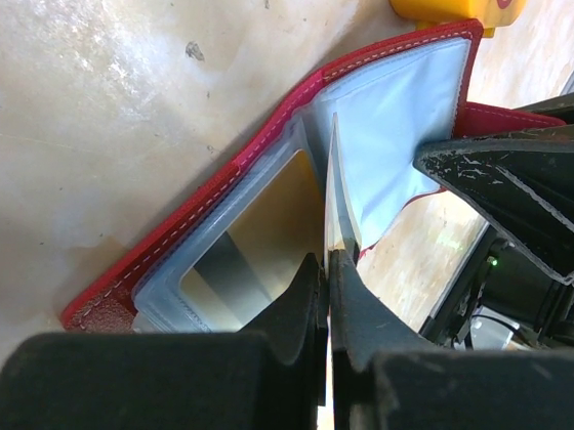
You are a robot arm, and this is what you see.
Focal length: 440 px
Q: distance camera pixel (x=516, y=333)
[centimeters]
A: 37.5 cm
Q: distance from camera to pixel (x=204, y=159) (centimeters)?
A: 12.3 cm
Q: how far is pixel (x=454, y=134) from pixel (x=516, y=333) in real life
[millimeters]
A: 269 mm
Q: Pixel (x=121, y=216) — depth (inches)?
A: 4.4 in
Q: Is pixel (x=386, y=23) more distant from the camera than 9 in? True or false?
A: False
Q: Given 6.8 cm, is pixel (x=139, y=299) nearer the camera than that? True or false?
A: False
